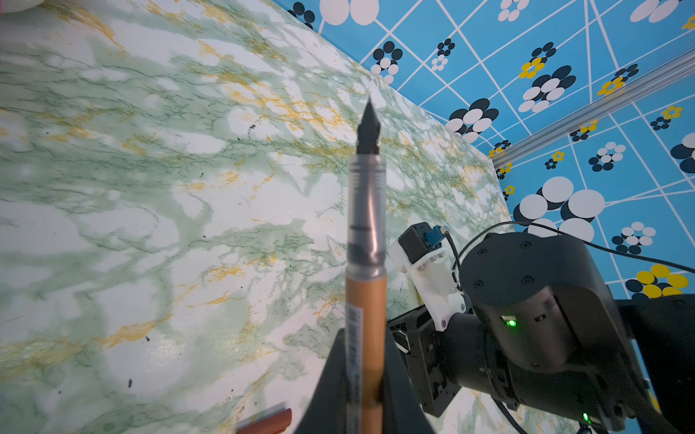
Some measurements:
Estimate the camera's range to the surface at 367,179.
Answer:
2.5 in
Of the surface at 330,195 and the surface at 286,375, which one is farther from the camera?
Answer:
The surface at 330,195
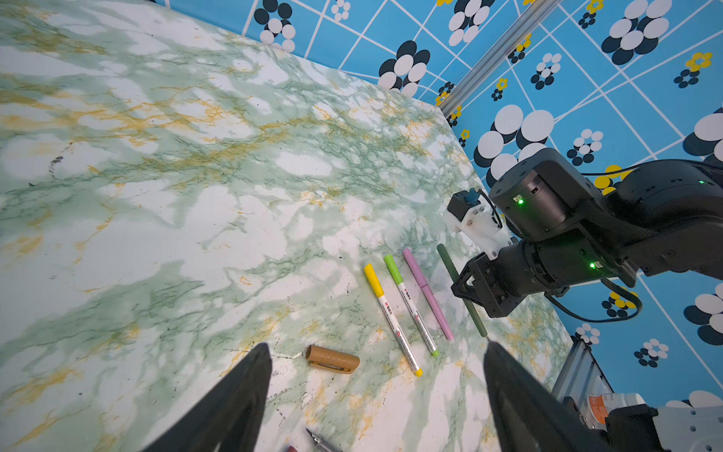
Estimate the camera's range to the surface at 338,310.
Answer:
12.0 in
Of the surface at 424,427 and the surface at 166,379, which one is farther from the camera?
Answer:
The surface at 424,427
